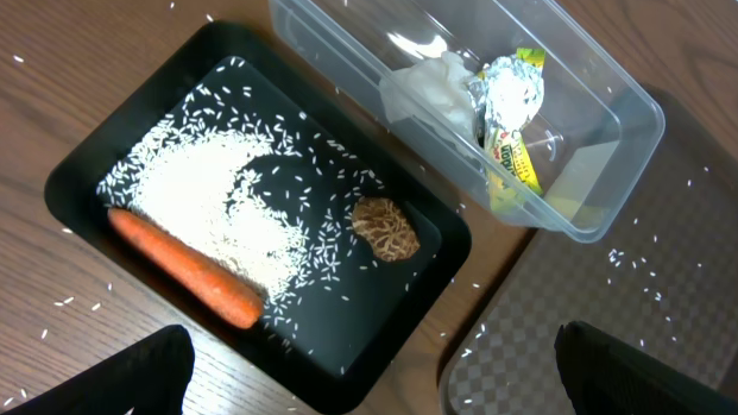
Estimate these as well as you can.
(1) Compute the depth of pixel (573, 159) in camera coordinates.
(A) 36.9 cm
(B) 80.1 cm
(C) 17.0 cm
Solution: A
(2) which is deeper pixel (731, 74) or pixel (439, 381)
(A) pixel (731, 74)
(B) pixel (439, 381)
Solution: A
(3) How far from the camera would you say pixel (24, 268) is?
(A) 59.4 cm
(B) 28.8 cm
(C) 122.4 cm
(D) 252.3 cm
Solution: B
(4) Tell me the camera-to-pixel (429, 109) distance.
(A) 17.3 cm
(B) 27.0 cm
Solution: B
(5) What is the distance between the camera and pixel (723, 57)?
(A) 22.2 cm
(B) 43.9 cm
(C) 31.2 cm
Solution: B
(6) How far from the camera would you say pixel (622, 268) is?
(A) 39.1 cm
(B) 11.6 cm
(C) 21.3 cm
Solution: A
